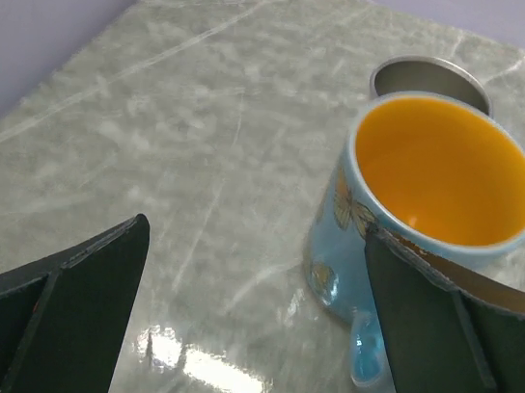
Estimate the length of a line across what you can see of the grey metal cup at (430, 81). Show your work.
Physical size ≈ 7.3 cm
Endpoints: (372, 73), (482, 89)
Size in the image = √((482 - 372)² + (89 - 73)²) = 111 px
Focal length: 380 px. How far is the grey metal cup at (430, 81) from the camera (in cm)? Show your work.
Distance from the camera = focal length × physical size / size in the image = 380 × 7.3 / 111 = 25.0 cm
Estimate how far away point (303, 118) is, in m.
0.33
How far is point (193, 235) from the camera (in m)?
0.25
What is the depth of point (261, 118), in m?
0.32
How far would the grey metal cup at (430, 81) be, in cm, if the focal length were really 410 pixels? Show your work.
Distance from the camera = focal length × physical size / size in the image = 410 × 7.3 / 111 = 27.0 cm
